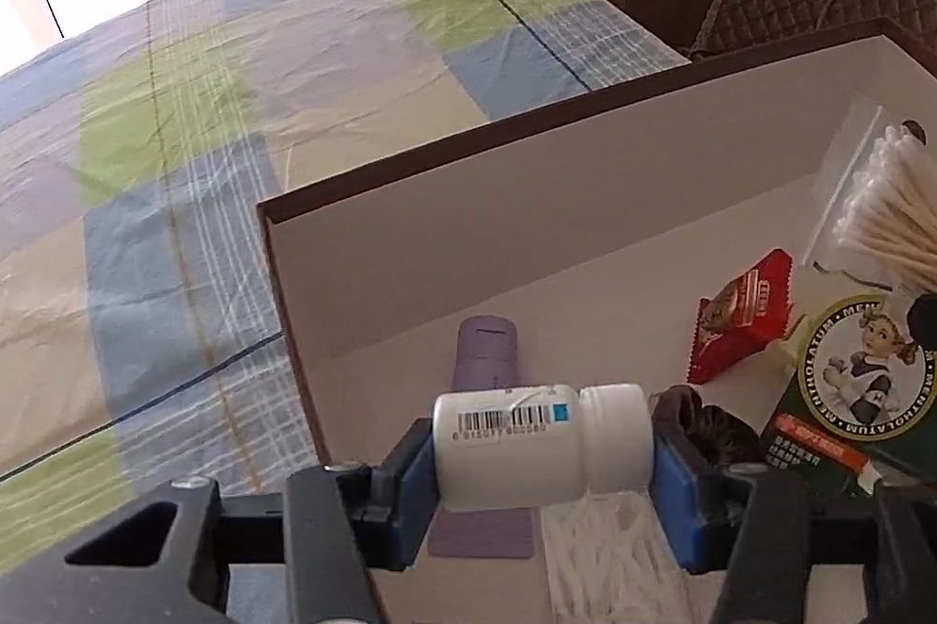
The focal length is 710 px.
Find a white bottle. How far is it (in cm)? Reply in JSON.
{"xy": [540, 444], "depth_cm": 13.7}
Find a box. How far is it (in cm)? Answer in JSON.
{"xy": [469, 146], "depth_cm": 28.5}
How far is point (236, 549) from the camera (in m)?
0.090
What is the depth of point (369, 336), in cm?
34.4
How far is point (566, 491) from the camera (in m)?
0.138
